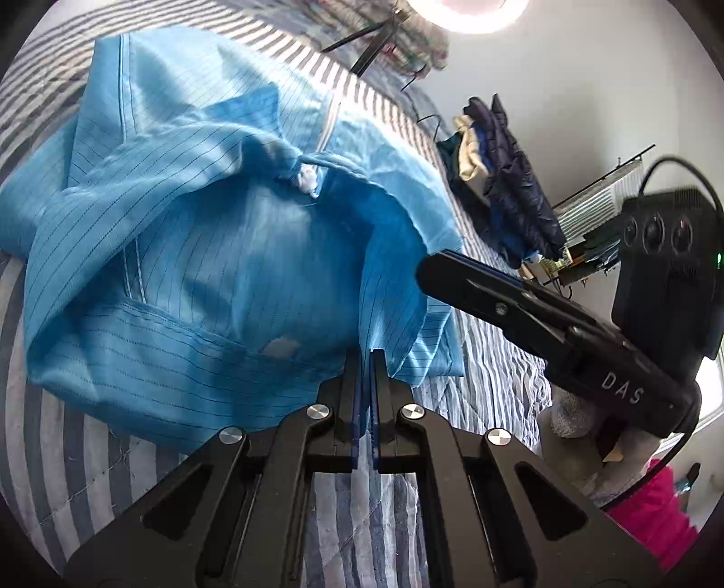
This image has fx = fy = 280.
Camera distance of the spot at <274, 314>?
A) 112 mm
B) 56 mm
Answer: A) 112 mm
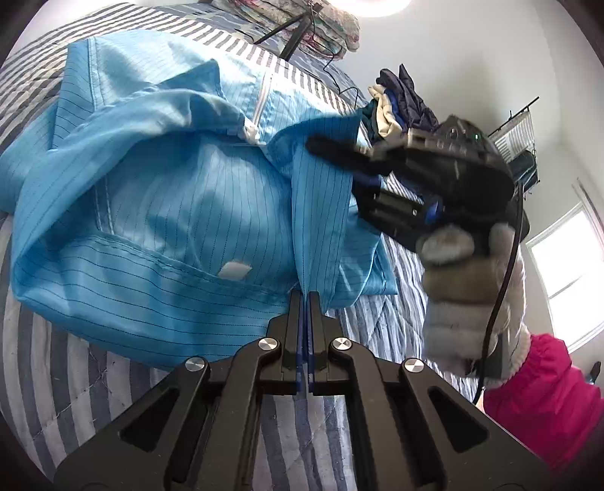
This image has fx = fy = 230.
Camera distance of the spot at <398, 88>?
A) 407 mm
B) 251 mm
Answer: A) 407 mm
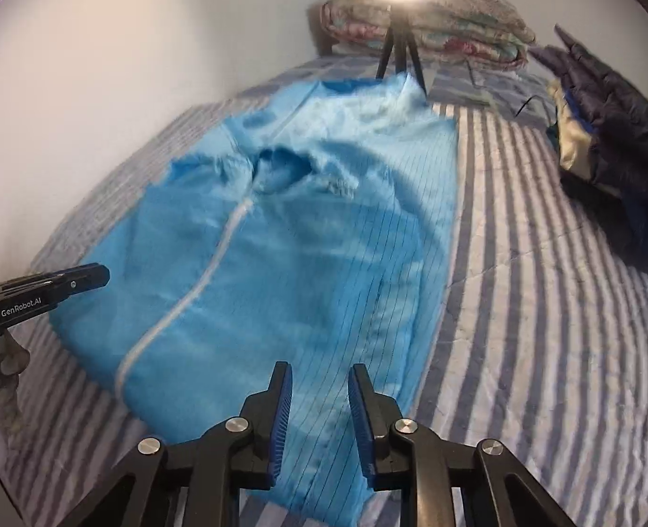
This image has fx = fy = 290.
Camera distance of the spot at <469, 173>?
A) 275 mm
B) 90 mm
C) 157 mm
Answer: A) 275 mm
